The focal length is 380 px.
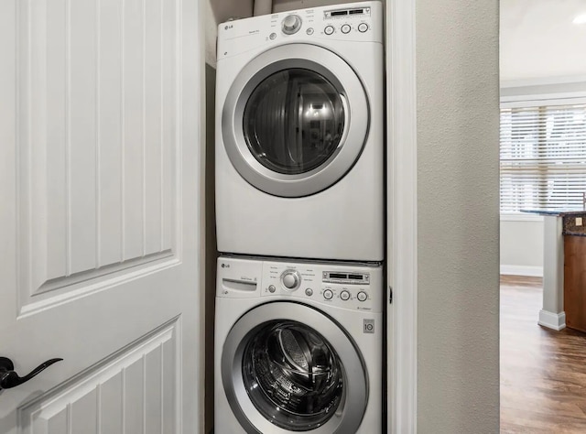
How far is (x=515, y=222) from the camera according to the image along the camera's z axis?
17.4 feet

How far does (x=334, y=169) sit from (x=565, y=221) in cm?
297

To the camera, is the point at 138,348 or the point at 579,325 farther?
the point at 579,325

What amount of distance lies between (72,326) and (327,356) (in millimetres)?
895

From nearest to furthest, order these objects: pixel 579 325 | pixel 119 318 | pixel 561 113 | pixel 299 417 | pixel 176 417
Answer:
pixel 119 318 < pixel 176 417 < pixel 299 417 < pixel 579 325 < pixel 561 113

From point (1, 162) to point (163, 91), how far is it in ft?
1.74

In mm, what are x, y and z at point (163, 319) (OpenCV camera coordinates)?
(-376, 297, 1095)

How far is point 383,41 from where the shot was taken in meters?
1.31

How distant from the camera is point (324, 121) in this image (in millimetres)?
1323

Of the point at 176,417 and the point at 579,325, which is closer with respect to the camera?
the point at 176,417

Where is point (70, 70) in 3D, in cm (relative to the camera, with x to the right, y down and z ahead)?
(-45, -30, 77)

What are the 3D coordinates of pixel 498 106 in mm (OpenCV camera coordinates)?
(512, -275, 939)

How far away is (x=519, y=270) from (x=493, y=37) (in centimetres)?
525

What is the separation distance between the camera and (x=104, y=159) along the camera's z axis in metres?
0.87

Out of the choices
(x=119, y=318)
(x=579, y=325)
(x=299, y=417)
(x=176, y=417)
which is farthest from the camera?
(x=579, y=325)

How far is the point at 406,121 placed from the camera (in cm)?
99

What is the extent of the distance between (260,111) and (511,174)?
16.4 ft

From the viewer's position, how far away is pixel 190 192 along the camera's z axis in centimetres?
123

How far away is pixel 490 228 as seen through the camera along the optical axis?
0.95 metres

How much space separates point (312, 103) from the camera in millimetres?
1336

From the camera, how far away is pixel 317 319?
1.27 meters

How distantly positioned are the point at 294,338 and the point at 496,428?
71 cm

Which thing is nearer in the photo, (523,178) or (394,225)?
(394,225)
